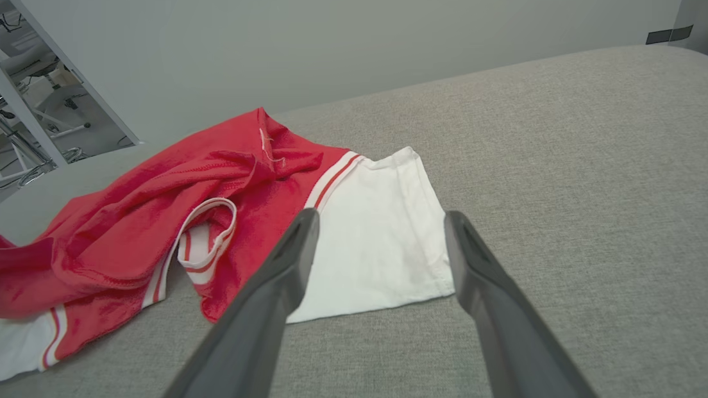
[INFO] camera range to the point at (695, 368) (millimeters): 125
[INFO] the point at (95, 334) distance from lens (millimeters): 223
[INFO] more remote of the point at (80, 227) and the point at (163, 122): point at (163, 122)
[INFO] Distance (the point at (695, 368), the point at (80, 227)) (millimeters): 423
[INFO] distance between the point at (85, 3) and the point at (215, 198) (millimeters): 663
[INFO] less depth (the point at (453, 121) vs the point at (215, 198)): point at (215, 198)
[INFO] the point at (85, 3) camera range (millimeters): 595
